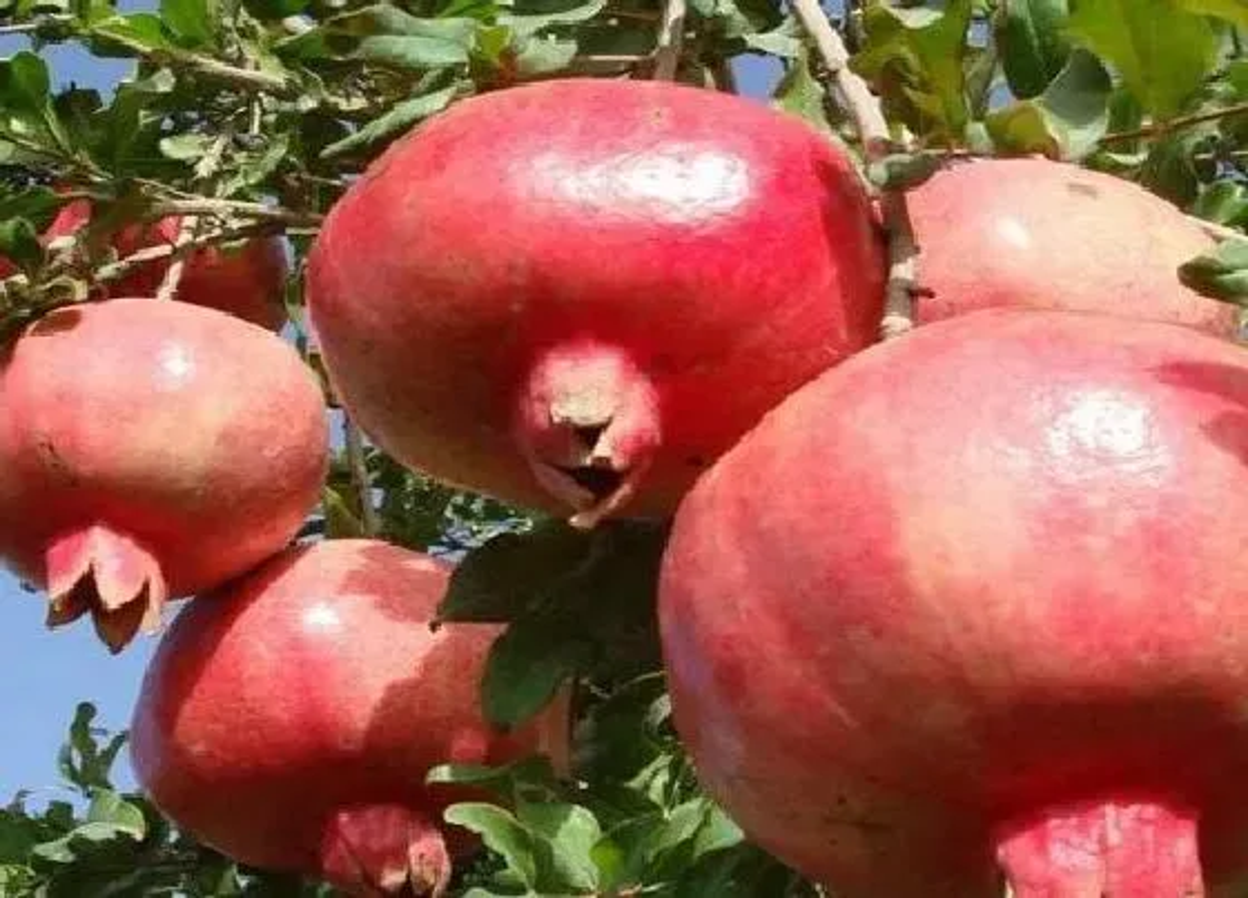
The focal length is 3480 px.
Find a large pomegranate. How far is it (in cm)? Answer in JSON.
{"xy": [589, 288], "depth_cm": 62.1}
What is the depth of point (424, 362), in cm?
64.6
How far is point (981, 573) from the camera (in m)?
0.547
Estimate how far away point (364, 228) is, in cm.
65.3
